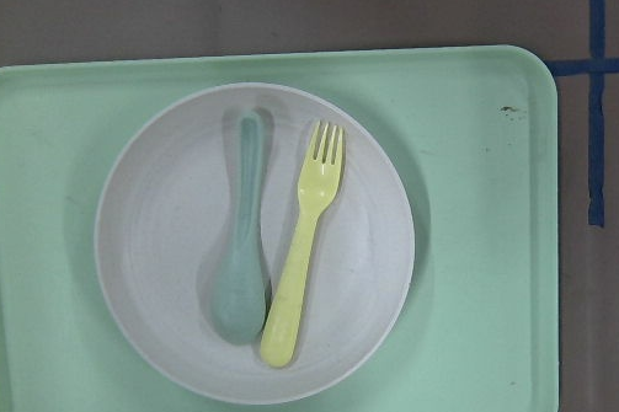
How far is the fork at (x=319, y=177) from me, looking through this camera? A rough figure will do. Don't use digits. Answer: thirty-six centimetres
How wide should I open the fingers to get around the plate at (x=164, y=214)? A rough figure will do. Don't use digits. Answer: twenty centimetres
